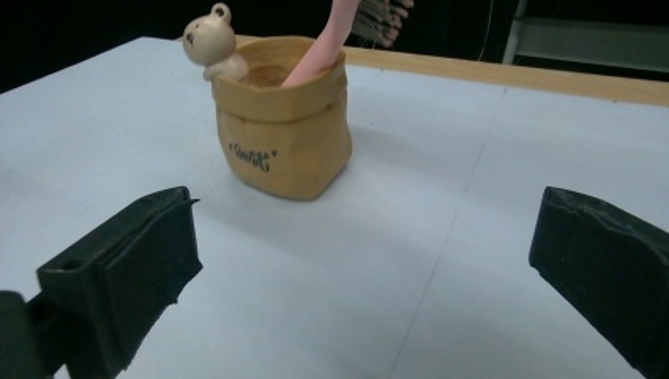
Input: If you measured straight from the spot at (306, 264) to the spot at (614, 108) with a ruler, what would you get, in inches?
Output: 10.6
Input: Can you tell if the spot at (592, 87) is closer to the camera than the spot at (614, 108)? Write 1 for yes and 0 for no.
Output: 0
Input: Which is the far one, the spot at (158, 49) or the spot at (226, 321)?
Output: spot at (158, 49)
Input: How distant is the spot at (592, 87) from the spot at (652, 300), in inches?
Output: 13.6
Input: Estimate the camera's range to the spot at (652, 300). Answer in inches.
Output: 2.4
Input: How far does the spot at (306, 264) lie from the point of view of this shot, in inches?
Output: 7.1
